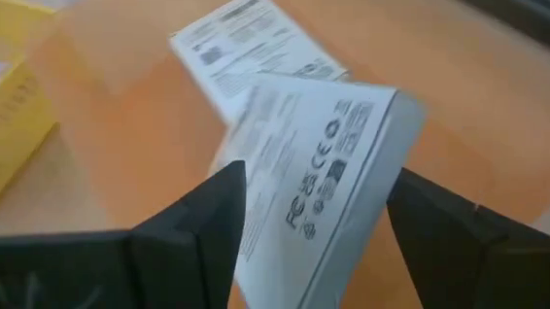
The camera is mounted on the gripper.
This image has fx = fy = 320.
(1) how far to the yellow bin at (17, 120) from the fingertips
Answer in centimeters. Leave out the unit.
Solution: 22.0
